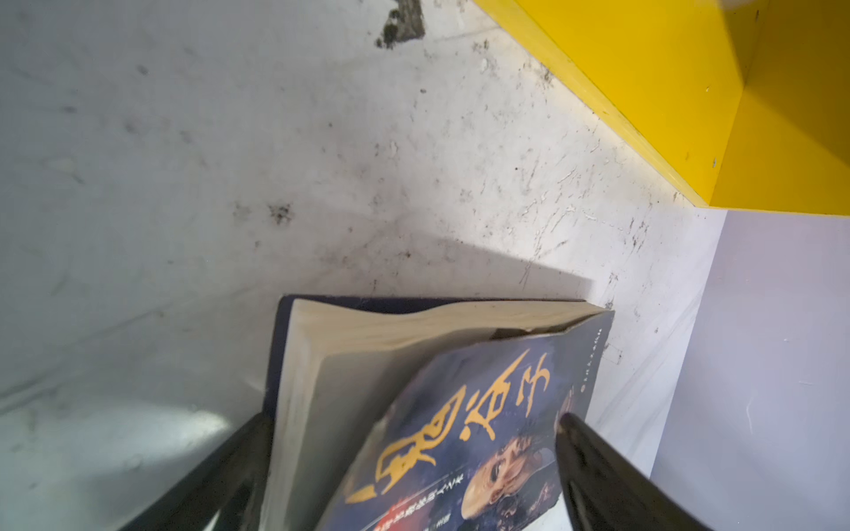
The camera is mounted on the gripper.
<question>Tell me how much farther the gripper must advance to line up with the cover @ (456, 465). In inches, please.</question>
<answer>0.3 in</answer>
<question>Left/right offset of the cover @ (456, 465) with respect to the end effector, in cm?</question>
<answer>Right 1.6 cm</answer>
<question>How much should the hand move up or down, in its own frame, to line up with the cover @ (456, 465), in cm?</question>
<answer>Down 3.0 cm</answer>
